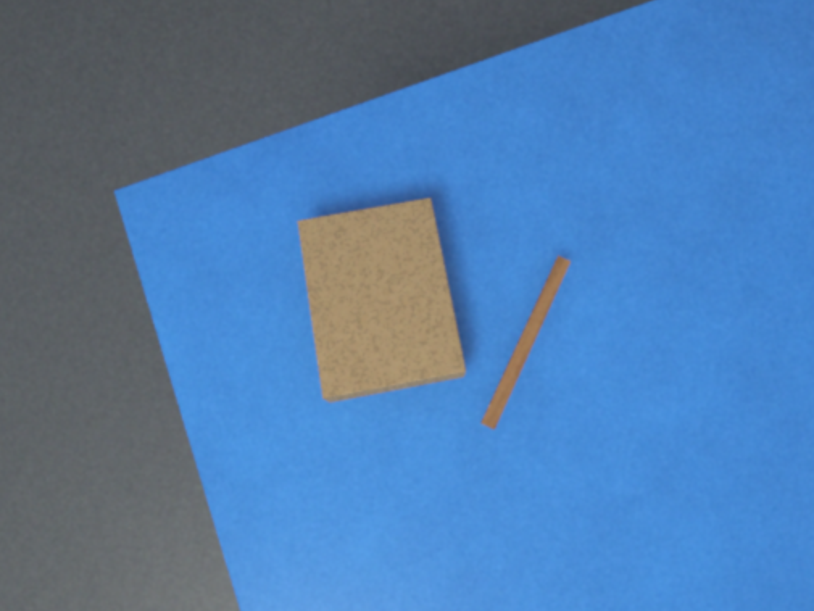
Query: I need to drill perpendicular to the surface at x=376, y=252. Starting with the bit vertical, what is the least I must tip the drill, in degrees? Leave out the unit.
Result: 0
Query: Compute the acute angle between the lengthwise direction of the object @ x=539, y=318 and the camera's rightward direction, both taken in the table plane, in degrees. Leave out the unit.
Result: 63
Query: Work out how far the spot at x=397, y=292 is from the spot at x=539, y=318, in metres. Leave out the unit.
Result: 0.119
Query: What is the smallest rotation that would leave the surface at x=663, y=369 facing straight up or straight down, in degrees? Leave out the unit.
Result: 0
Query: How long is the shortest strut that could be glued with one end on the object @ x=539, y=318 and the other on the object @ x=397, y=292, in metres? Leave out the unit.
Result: 0.028
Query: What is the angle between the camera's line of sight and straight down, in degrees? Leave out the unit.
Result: 15
